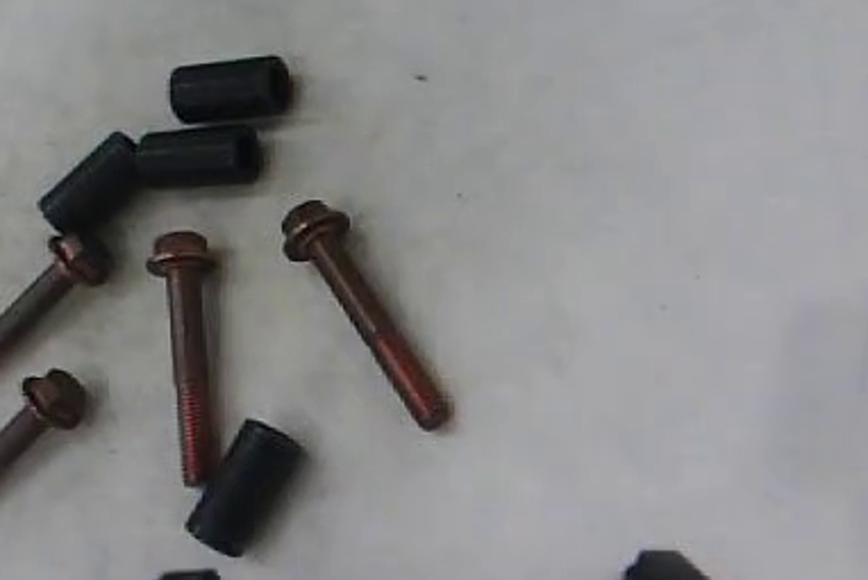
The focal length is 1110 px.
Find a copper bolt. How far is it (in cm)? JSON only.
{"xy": [180, 260], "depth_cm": 32.0}
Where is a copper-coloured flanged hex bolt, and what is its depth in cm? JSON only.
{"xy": [53, 396], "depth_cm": 32.1}
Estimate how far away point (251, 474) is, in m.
0.294
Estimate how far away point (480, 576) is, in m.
0.280
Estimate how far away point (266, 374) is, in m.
0.315
